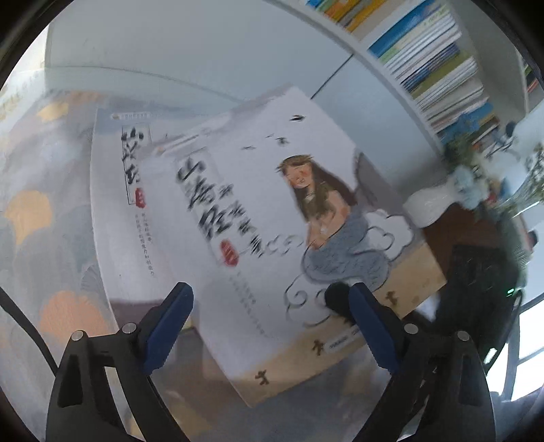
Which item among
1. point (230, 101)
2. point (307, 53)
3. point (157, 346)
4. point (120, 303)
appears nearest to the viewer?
point (157, 346)

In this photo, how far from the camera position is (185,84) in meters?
0.286

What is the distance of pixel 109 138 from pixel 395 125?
0.516 meters

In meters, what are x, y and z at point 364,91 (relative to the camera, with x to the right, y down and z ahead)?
(0.179, -0.252, 0.303)

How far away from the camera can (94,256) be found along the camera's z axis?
134 millimetres

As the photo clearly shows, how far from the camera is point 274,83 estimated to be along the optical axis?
0.301m

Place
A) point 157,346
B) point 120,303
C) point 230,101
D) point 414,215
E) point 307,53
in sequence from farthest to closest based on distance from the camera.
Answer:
point 414,215 → point 230,101 → point 307,53 → point 120,303 → point 157,346

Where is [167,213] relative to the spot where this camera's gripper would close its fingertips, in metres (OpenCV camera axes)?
(-0.094, -0.047, 0.047)

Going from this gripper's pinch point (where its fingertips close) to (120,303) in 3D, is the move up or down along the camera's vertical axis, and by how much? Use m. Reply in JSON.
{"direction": "down", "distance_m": 0.026}

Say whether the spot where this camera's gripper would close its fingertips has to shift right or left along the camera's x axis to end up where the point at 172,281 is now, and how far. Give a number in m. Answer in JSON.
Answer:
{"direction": "left", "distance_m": 0.081}

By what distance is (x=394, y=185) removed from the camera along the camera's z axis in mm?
528

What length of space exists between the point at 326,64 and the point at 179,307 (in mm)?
384

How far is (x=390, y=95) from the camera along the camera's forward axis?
0.990 ft

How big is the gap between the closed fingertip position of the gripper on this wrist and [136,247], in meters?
0.118

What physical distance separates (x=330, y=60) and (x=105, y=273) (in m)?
0.415

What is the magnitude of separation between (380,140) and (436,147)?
0.203 meters

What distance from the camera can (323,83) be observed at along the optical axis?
0.298 metres

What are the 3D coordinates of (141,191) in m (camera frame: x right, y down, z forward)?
(-0.128, -0.034, 0.179)

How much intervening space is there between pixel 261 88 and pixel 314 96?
0.317 feet

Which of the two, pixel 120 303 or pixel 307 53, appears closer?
pixel 120 303

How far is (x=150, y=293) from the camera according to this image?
0.469 ft

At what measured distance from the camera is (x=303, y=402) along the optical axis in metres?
0.177

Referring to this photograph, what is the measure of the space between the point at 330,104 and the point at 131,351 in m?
0.427

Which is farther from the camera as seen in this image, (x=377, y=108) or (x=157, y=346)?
(x=377, y=108)

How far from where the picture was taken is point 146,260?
0.154 meters

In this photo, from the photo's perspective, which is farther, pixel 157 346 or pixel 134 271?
pixel 134 271

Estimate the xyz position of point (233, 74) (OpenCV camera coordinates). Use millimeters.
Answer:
(-61, -256, 283)
